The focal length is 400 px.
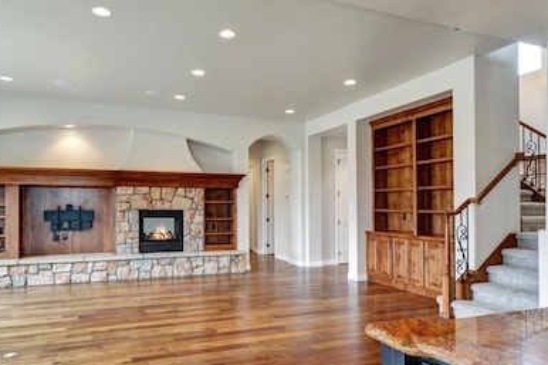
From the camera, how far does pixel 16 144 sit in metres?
6.88

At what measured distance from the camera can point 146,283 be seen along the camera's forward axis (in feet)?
21.4

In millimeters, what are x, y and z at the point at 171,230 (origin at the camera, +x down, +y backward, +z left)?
(933, -7549, 1965)

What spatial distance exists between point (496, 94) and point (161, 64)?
405cm

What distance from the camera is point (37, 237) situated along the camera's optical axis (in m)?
6.90

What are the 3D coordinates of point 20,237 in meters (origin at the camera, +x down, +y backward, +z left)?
(0.94, -6.61, 4.28)

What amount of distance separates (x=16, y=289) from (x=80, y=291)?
111cm

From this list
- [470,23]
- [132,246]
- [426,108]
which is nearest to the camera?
[470,23]

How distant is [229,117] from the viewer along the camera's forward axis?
794 cm

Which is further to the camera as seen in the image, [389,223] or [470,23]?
[389,223]

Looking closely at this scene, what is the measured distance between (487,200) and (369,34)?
7.65 feet

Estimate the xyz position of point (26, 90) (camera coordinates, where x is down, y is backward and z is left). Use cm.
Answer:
(-140, -619, 381)

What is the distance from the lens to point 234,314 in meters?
4.58

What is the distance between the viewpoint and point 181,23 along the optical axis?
3.96m

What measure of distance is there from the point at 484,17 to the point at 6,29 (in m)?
4.35

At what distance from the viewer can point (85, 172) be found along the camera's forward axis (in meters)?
6.83

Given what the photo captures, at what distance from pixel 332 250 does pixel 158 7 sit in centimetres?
624

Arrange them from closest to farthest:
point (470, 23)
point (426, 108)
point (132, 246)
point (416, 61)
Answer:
1. point (470, 23)
2. point (416, 61)
3. point (426, 108)
4. point (132, 246)

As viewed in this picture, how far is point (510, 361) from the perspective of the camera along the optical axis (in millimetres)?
935

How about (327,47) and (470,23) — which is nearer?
(470,23)

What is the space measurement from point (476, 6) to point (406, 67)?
222 cm

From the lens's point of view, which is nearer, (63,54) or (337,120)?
(63,54)

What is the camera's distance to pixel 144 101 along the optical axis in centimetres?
686
